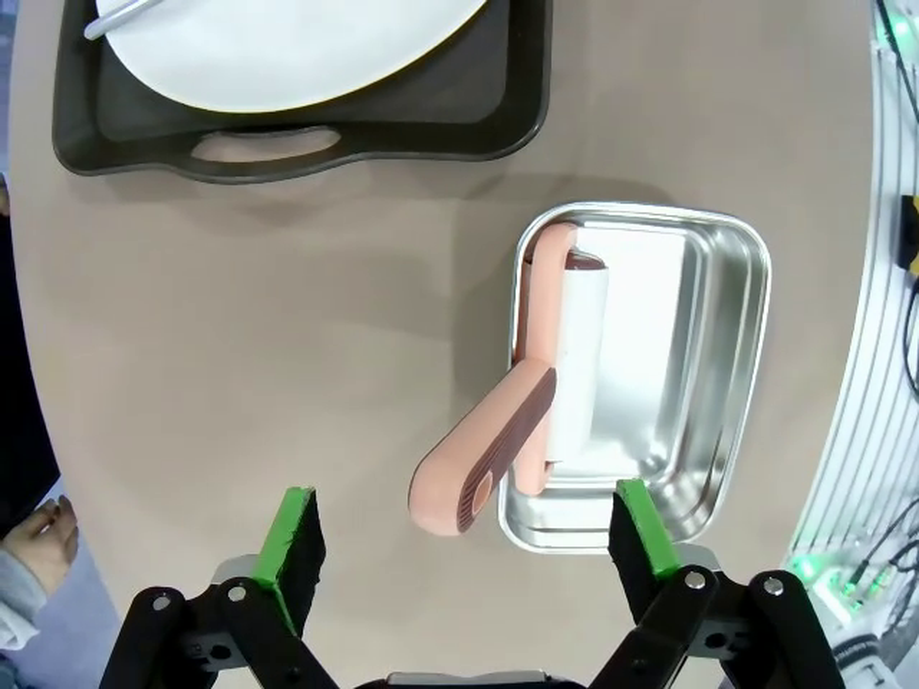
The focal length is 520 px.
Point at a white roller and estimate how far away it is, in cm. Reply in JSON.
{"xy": [585, 283], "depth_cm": 23.1}
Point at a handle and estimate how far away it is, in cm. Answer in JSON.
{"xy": [454, 480], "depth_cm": 14.3}
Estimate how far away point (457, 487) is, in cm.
14.1
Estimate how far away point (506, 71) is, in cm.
24.3
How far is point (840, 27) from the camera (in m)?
0.22
